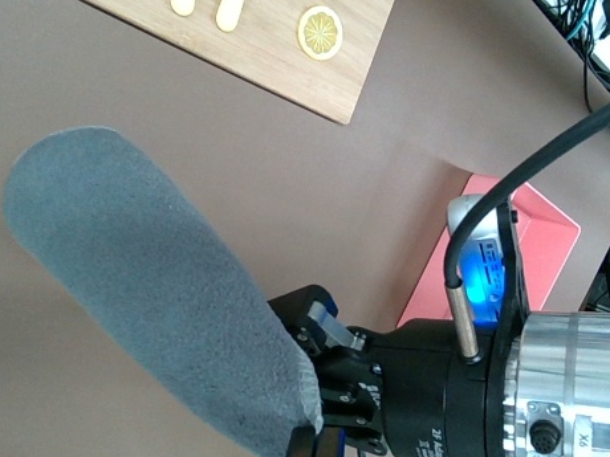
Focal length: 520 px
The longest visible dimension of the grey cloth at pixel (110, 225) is 12.6 cm.
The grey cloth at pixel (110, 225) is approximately 4.7 cm in width.
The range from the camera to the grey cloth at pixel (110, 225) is 16.4 cm.
